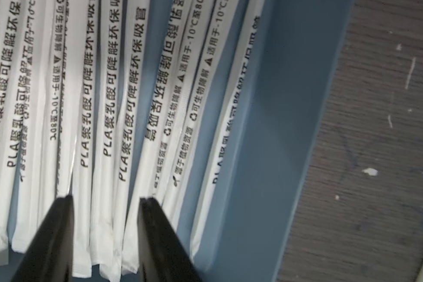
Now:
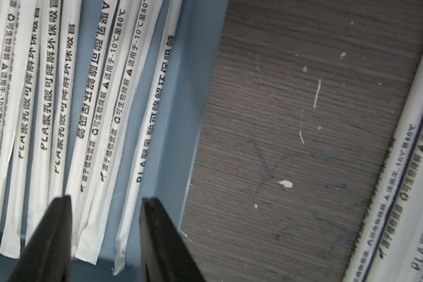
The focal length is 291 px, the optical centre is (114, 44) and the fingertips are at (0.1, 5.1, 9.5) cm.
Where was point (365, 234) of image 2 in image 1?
out of view
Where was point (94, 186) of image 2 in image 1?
[164, 192]
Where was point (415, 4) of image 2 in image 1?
out of view
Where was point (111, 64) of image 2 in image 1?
[187, 53]
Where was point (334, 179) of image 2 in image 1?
[421, 163]
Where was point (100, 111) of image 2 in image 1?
[174, 108]
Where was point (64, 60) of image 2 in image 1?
[130, 51]
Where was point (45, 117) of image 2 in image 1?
[108, 119]
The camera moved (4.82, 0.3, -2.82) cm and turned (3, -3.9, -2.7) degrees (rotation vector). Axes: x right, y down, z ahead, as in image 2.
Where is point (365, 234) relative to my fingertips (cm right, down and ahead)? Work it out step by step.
Match in image 1: out of view, so can't triangulate
Depth by eye: about 17.6 cm
Right of the camera: about 15.3 cm
Down from the camera: about 10.8 cm
Offset = (right, down, depth) - fingertips = (15.3, 10.8, 17.6) - (0.1, 5.1, 9.5) = (15.2, 5.7, 8.1) cm
Between the fingers? no
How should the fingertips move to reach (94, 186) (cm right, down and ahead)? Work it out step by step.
Match in image 1: (164, 192)
Lens distortion: small
Without the rotation = (164, 192) rotated by (-3, 3.9, 2.7) degrees = (179, 217)
Shift in x = 179 - 94 = 85 px
Pixels from centre = 179 - 114 = 65 px
Depth = (focal length * move right - pixels from centre * move ahead) / shift = (291 * 4.82 - 65 * (-2.82)) / 85 = (1402.62 - (-183.3)) / 85 = 1585.92 / 85 = 18.7 cm
Right of the camera: about -1.3 cm
Down from the camera: about 8.5 cm
Offset = (right, down, depth) - fingertips = (-1.3, 8.5, 18.7) - (0.1, 5.1, 9.5) = (-1.4, 3.4, 9.2) cm
Between the fingers? no
